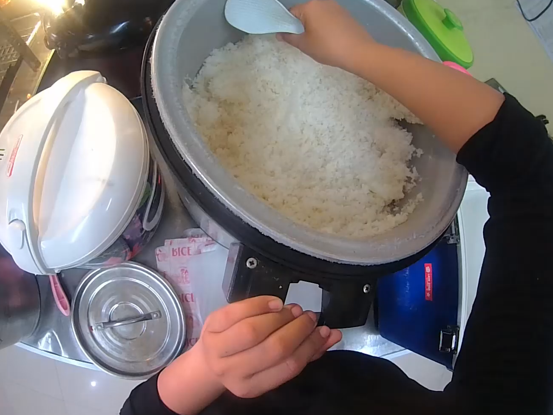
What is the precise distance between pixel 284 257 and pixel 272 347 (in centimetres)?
6.5

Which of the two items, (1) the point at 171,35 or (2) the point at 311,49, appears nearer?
(1) the point at 171,35

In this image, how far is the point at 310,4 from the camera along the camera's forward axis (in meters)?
0.22

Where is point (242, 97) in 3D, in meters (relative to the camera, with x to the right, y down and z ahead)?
(-0.040, -0.140, 0.313)

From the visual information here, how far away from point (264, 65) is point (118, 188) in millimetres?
247

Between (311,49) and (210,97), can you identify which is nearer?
(311,49)

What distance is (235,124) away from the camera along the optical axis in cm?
33.1

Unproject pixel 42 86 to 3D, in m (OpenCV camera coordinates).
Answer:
(-0.404, -0.224, 0.288)

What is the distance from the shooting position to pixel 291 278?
188 millimetres

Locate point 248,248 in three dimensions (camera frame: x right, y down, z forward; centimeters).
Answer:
(-1.9, 2.9, 18.2)

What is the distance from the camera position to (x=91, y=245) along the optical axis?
228 mm

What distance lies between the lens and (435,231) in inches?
8.52

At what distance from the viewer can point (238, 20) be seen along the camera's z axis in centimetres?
25.7

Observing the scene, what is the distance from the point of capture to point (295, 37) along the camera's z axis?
0.875 feet

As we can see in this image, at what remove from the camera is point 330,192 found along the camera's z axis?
0.33 m

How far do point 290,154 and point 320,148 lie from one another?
4.9 centimetres

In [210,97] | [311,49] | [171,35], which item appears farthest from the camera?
[210,97]

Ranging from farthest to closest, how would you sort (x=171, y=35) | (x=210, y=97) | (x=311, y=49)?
(x=210, y=97) > (x=311, y=49) > (x=171, y=35)

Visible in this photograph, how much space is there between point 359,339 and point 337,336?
15.79 inches

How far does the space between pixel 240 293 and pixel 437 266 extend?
1.120ft

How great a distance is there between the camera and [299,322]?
169mm

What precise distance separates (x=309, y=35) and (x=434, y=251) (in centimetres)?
35.8
